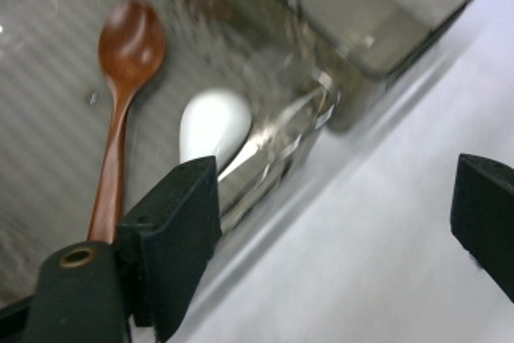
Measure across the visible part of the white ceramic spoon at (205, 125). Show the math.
True size ~ 4.2 cm
Opposite edges: (181, 121), (246, 134)
Size in the image = sqrt((246 - 181)**2 + (134 - 121)**2) = 66 px
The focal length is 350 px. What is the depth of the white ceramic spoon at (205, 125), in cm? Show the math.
Depth = focal length * true size / size in the image = 350 * 4.2 / 66 = 22.3 cm
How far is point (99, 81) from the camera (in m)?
0.229
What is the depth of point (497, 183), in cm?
8.0
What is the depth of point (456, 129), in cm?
27.9
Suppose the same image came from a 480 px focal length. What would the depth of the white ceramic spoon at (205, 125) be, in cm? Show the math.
Depth = focal length * true size / size in the image = 480 * 4.2 / 66 = 30.5 cm
